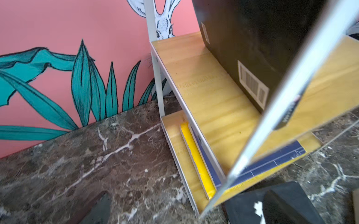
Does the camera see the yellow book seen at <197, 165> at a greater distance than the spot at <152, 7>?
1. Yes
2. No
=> 1
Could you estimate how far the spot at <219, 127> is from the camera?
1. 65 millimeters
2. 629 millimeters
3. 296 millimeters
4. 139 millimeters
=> 4
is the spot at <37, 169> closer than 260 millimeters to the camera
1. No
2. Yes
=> 1
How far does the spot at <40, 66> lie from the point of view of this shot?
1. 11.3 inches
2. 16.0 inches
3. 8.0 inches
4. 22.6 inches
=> 1
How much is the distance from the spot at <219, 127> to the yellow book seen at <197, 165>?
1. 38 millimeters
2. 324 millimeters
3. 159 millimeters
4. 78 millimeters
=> 3
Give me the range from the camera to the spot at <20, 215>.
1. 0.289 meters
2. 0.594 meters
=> 1
